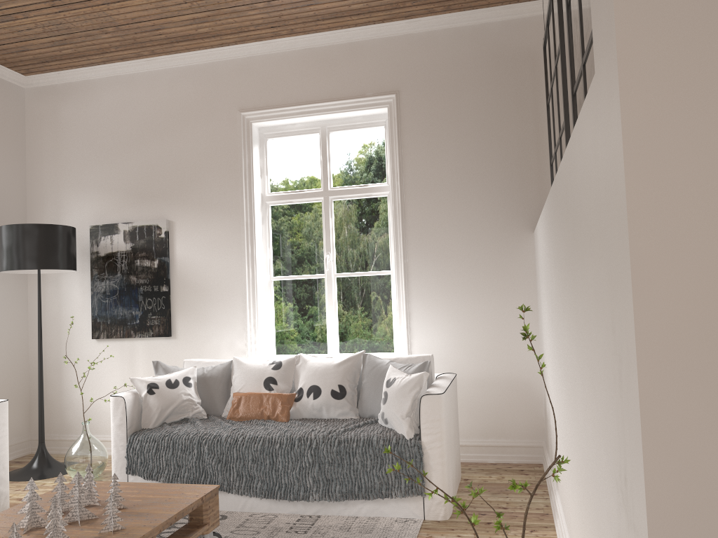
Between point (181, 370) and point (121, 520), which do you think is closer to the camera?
point (121, 520)

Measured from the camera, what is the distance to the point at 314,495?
10.6 ft

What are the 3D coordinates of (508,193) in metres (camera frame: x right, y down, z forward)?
(1.02, -0.51, 4.25)

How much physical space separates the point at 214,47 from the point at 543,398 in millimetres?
3491

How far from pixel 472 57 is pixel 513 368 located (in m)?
2.17

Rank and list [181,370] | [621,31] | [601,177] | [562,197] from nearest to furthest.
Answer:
1. [621,31]
2. [601,177]
3. [562,197]
4. [181,370]

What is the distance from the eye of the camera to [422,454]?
10.3 feet

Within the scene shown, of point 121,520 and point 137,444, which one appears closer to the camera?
point 121,520

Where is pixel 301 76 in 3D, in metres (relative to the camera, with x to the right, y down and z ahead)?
(-0.43, -1.43, 4.63)

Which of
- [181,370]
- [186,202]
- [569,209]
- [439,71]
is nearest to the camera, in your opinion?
[569,209]

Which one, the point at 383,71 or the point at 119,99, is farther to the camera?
the point at 119,99

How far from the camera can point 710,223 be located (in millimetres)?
907

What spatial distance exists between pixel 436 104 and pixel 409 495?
104 inches

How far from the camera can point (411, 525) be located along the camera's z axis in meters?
3.08

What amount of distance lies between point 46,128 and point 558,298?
14.9 ft

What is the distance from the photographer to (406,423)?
10.5 feet

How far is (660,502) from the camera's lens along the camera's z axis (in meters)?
0.91

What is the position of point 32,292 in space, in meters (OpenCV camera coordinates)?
(-2.69, 0.19, 5.12)

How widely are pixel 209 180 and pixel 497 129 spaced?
218 centimetres

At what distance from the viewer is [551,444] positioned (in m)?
3.40

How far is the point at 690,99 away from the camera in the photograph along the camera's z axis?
3.02 feet

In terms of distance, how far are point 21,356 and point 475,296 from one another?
3640 mm

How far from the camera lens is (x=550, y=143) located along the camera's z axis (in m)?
3.90
